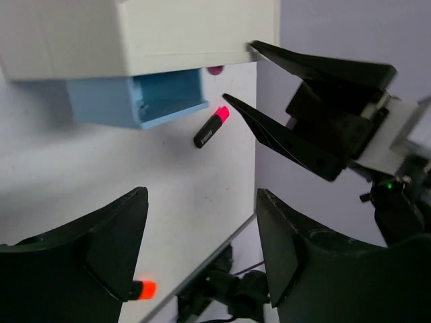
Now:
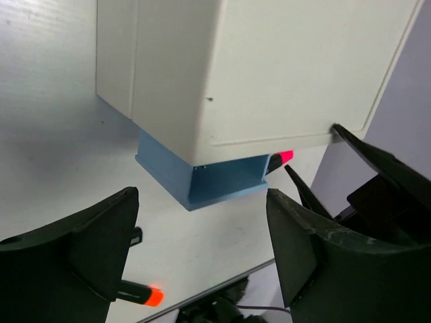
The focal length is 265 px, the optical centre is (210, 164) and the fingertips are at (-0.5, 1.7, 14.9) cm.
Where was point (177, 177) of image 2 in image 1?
[119, 103]
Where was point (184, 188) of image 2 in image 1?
[129, 107]
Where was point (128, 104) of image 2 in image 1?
[46, 61]
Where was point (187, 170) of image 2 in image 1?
[125, 86]
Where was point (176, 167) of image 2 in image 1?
[115, 92]
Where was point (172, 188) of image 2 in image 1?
[119, 117]
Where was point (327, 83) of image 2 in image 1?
out of view
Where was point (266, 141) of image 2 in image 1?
[192, 55]
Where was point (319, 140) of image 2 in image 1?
[240, 57]
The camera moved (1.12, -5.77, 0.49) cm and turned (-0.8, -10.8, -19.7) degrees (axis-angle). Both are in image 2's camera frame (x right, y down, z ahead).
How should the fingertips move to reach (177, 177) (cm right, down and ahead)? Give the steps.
Match in image 1: (119, 103)
Lens distortion: small
With the camera's turn undone = (119, 103) rotated by (0.8, 10.8, 19.7) degrees = (196, 84)
Shift in y = 84 - 177 = -93 px
Pixels from centre = 84 - 164 = -80 px
Depth = (focal length * move down - pixels from centre * move ahead) / shift = (265 * (-5.77) - (-80) * 0.49) / (-93) = (-1529.05 - (-39.2)) / (-93) = -1489.85 / (-93) = 16.0 cm
Right of the camera = (x - centre x) * depth / focal length = (177 - 210) * 16.0 / 265 = -2.0 cm
Down from the camera = (y - centre y) * depth / focal length = (177 - 164) * 16.0 / 265 = 0.8 cm
From the fingertips = (right, down, depth) - fingertips = (-2.0, 0.8, 16.0) - (-0.5, 1.7, 14.9) = (-1.5, -0.9, 1.1) cm
Between the fingers? maybe
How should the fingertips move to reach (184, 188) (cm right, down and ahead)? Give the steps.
Match in image 1: (129, 107)
Lens distortion: small
With the camera's turn undone = (129, 107) rotated by (0.8, 10.8, 19.7) degrees = (204, 90)
Shift in y = 90 - 188 = -98 px
Pixels from centre = 90 - 164 = -74 px
Depth = (focal length * move down - pixels from centre * move ahead) / shift = (265 * (-5.77) - (-74) * 0.49) / (-98) = (-1529.05 - (-36.26)) / (-98) = -1492.79 / (-98) = 15.2 cm
Right of the camera = (x - centre x) * depth / focal length = (184 - 210) * 15.2 / 265 = -1.5 cm
Down from the camera = (y - centre y) * depth / focal length = (188 - 164) * 15.2 / 265 = 1.4 cm
From the fingertips = (right, down, depth) - fingertips = (-1.5, 1.4, 15.2) - (-0.5, 1.7, 14.9) = (-1.0, -0.3, 0.3) cm
Between the fingers? yes
